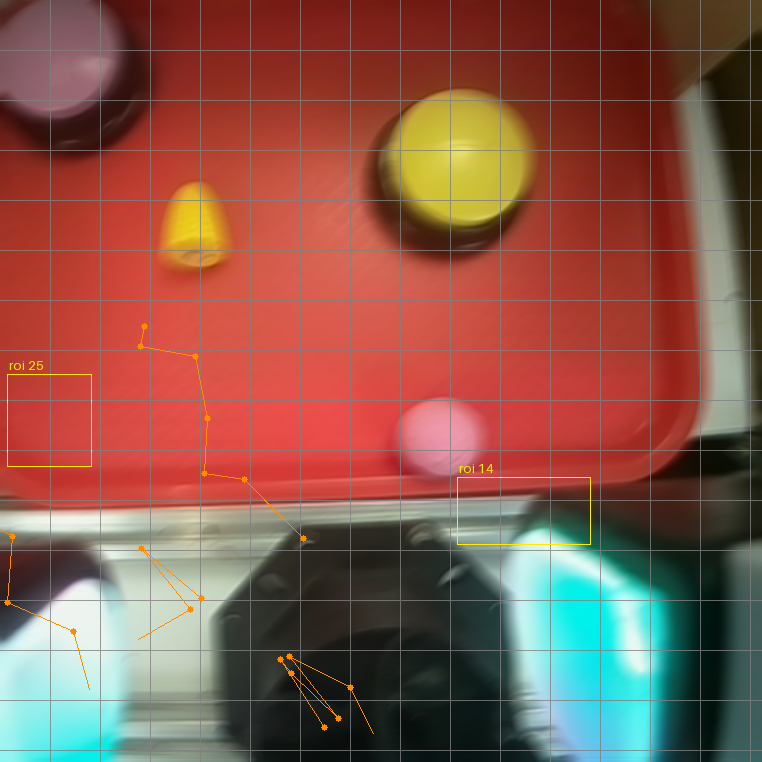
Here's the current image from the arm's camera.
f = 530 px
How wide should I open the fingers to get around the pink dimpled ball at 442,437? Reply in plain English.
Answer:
Side to side, the width of the pink dimpled ball at 442,437 is about 1.6 inches.
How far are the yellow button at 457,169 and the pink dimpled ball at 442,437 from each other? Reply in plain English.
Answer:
The yellow button at 457,169 and the pink dimpled ball at 442,437 are 5.2 inches apart.
